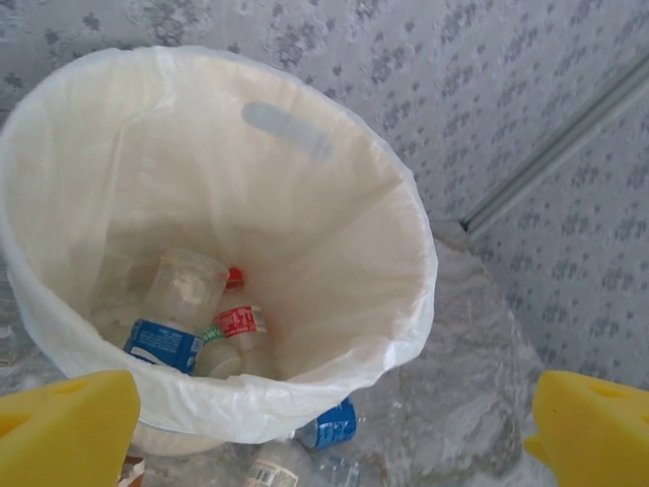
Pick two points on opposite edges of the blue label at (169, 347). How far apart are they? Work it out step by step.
Physical span: about 5.4 cm
Endpoints: (131, 335), (196, 356)
Span in pixels = sqrt((196 - 131)^2 + (356 - 335)^2) = 68 px
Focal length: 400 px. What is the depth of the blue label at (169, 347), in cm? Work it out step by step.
Distance from the camera = focal length * physical span / span in pixels = 400 * 5.4 / 68 = 31.8 cm
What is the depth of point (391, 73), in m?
0.464
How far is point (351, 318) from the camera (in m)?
0.324
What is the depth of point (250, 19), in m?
0.354
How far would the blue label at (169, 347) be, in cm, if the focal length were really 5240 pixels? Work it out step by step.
Distance from the camera = focal length * physical span / span in pixels = 5240 * 5.4 / 68 = 416.1 cm
